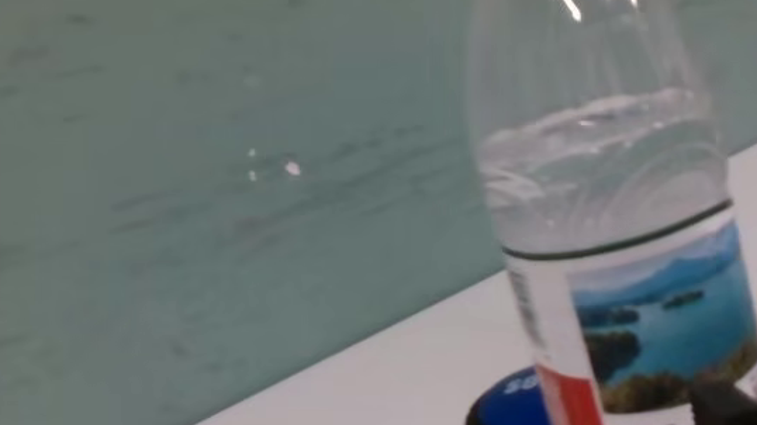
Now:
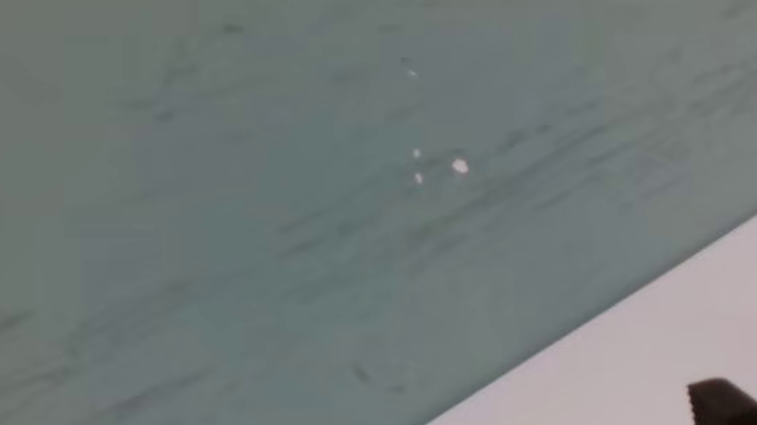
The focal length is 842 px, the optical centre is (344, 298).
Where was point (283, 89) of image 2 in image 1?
[124, 76]
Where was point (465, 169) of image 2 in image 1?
[297, 172]
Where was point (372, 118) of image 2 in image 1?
[210, 115]
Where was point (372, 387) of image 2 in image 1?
[191, 366]
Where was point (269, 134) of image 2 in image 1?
[107, 116]
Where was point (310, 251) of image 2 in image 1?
[139, 230]
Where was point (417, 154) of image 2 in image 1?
[252, 153]
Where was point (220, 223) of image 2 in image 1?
[50, 194]
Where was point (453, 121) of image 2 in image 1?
[289, 127]
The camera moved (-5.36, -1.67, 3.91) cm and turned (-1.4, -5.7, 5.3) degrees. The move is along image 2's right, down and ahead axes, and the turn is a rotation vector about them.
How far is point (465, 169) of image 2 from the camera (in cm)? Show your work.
Match in image 1: (297, 172)
Lens distortion: small
With the camera's turn undone = (297, 172) rotated by (1.4, 5.7, -5.3) degrees = (368, 152)
Parallax in x = 368 - 465 = -97 px
Pixels from centre = 368 - 344 = 24 px
Depth = (focal length * move right - pixels from centre * move ahead) / parallax = (842 * (-5.36) - 24 * 3.91) / (-97) = (-4513.12 - 93.84) / (-97) = -4606.96 / (-97) = 47.5 cm
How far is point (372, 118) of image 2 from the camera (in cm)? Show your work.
Match in image 1: (210, 115)
Lens distortion: small
With the camera's turn undone = (210, 115) rotated by (1.4, 5.7, -5.3) degrees = (277, 105)
Parallax in x = 277 - 372 = -95 px
Pixels from centre = 277 - 344 = -67 px
Depth = (focal length * move right - pixels from centre * move ahead) / parallax = (842 * (-5.36) - (-67) * 3.91) / (-95) = (-4513.12 - (-261.97)) / (-95) = -4251.15 / (-95) = 44.7 cm
